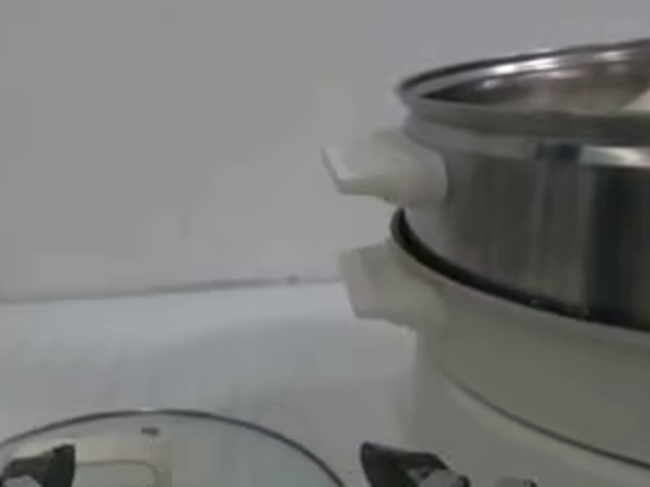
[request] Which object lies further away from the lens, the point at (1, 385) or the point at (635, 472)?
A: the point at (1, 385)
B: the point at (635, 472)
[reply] A
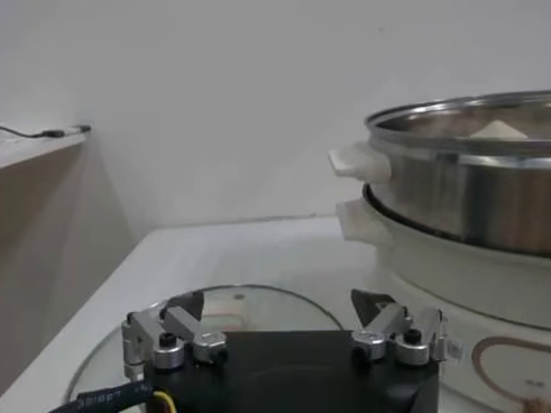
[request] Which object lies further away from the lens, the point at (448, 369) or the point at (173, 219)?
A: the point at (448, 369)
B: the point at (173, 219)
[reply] B
